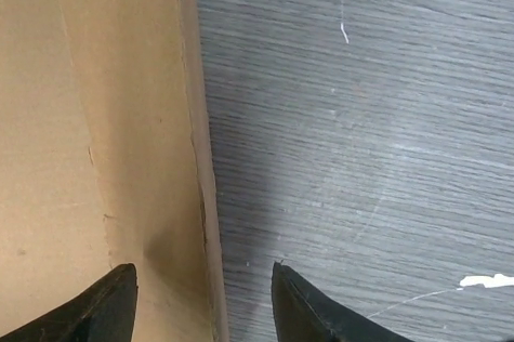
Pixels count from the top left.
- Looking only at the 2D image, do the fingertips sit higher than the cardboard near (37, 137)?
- No.
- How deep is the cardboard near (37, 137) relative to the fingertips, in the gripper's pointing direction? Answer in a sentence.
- The fingertips would draw level with the cardboard near (37, 137) after a forward move of 64 mm.
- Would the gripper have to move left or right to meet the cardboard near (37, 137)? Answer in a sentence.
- Horizontally, the cardboard near (37, 137) is offset from the gripper to the left.
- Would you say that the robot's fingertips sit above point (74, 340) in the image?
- Yes.
